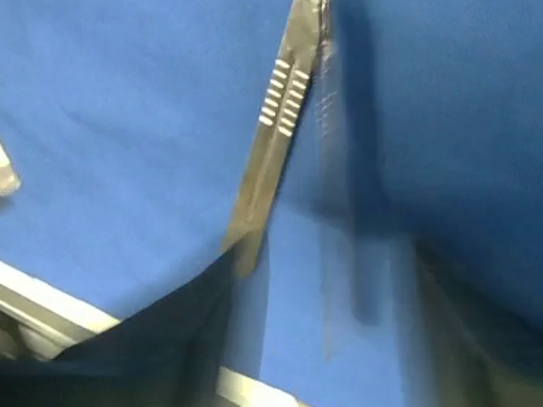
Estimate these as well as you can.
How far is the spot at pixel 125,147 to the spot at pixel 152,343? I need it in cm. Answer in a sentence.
In the real scene, the spot at pixel 125,147 and the spot at pixel 152,343 are separated by 12 centimeters, point to point.
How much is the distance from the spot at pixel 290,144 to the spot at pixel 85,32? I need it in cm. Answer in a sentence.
distance from the spot at pixel 290,144 to the spot at pixel 85,32 is roughly 7 centimeters
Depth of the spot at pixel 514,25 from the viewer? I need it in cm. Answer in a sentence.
The photo places the spot at pixel 514,25 at a depth of 10 centimeters.
